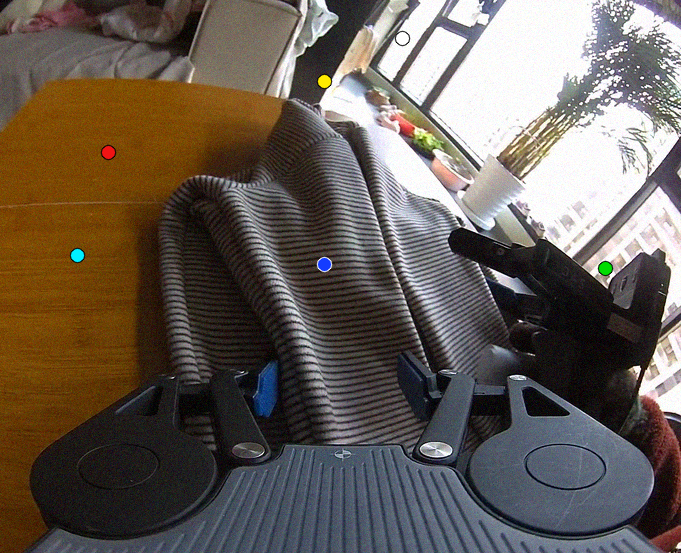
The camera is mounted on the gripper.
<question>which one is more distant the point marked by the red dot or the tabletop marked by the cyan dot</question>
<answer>the point marked by the red dot</answer>
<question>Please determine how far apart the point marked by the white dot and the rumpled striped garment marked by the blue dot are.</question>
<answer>4.01 m</answer>
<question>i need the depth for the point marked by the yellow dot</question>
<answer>1.23 m</answer>
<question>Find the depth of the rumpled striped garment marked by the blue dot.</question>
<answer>0.16 m</answer>
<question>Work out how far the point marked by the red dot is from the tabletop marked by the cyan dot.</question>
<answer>0.12 m</answer>
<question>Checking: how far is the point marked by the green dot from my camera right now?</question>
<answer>1.41 m</answer>
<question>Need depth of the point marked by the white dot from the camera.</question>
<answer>2.90 m</answer>
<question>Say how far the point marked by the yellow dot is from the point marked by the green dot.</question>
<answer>1.85 m</answer>
